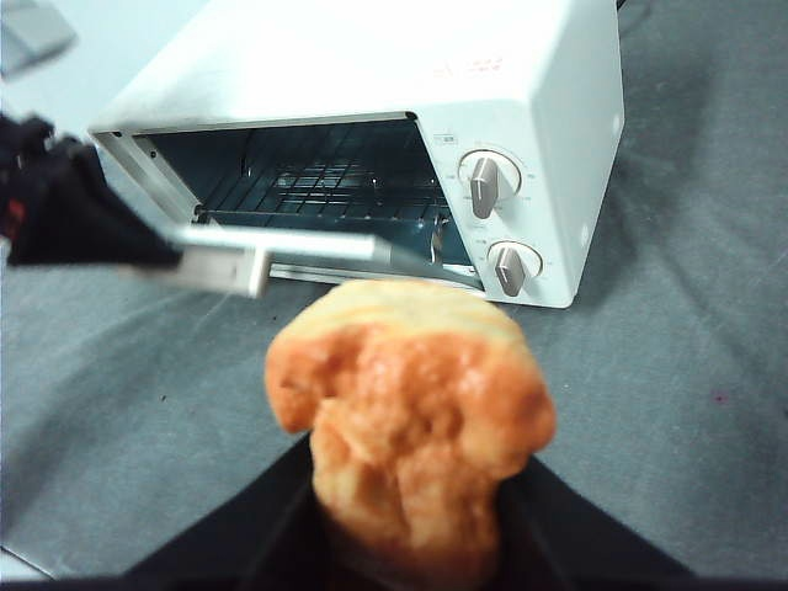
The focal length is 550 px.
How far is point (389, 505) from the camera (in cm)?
8.1
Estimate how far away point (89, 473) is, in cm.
48.8
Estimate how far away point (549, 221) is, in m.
0.327
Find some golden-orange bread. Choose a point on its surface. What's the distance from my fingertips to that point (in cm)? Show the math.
Where the fingertips would meet: pixel (408, 427), depth ≈ 12.3 cm
Golden-orange bread: pixel (414, 381), depth ≈ 7.9 cm
Ahead = object depth − fingertip depth = 7.9 − 12.3 = -4.4 cm
Right of the fingertips ≈ 0.1 cm
Down from the fingertips ≈ -1.7 cm
Distance = √(ahead² + right² + down²) = √((-4.4)² + 0.1² + (-1.7)²) = 4.7 cm
